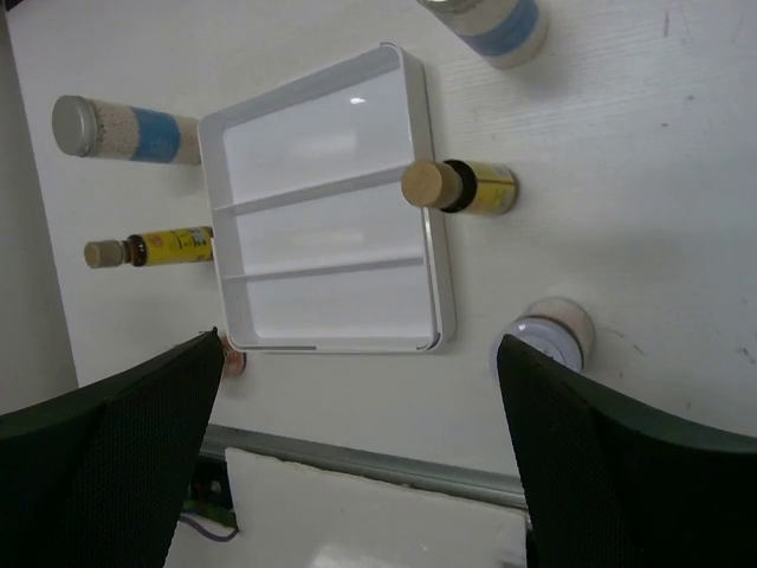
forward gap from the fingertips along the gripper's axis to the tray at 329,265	24.8 centimetres.
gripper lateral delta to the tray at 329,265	4.7 centimetres left.
